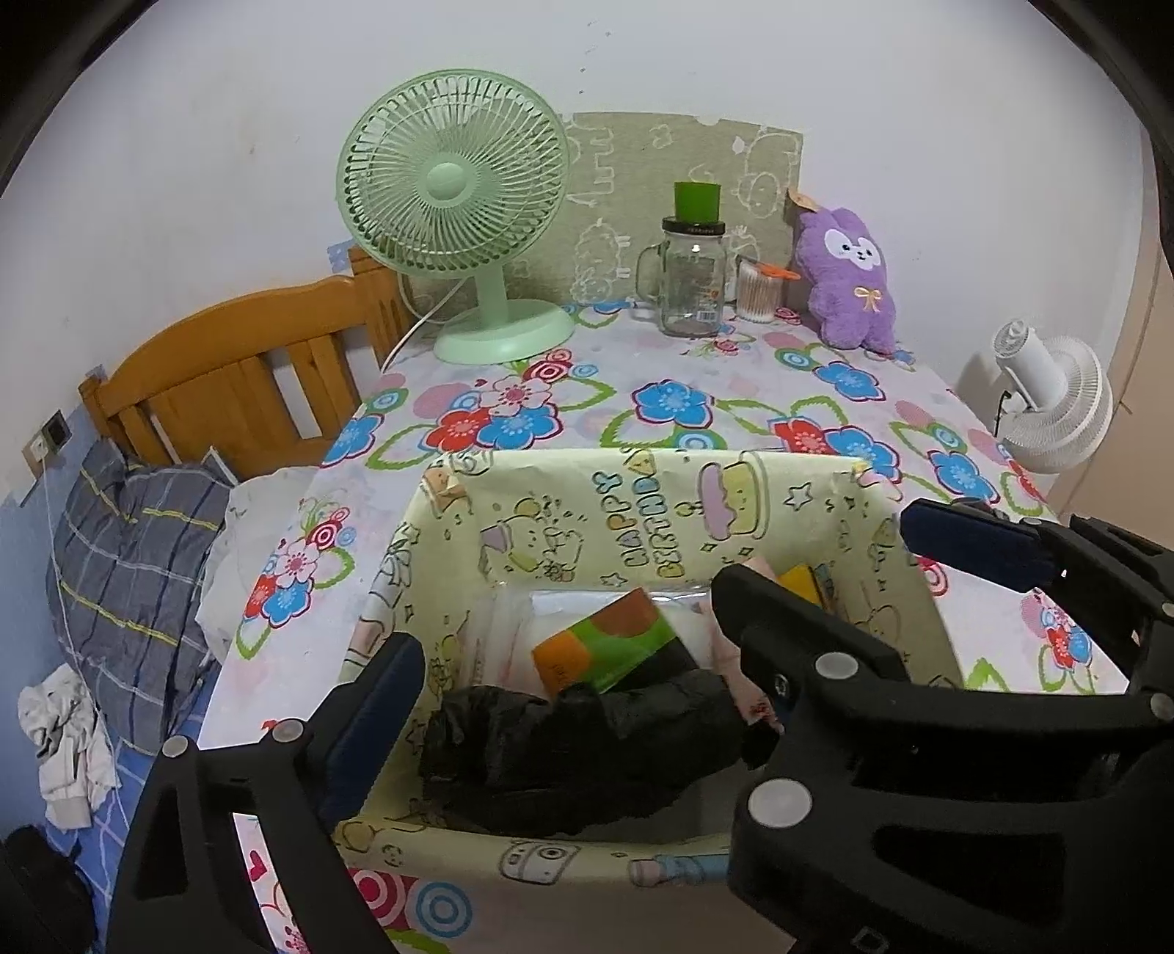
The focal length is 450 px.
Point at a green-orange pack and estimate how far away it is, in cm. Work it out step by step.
Position in the image: (610, 646)
Opposite edges: (541, 680), (671, 626)
Size in the image = √((671 - 541)² + (680 - 626)²) = 141 px
Actual size ≈ 5.4 cm
Depth = focal length × actual size / size in the image = 450 × 5.4 / 141 = 17.2 cm
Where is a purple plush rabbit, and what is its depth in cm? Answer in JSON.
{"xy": [852, 279], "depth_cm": 44.4}
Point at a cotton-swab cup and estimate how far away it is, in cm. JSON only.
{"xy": [760, 294], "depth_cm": 50.9}
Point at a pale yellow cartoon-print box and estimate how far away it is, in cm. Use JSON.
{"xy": [661, 507], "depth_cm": 19.3}
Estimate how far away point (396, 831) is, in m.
0.086
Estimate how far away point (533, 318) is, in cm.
50.4
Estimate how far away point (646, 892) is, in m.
0.074
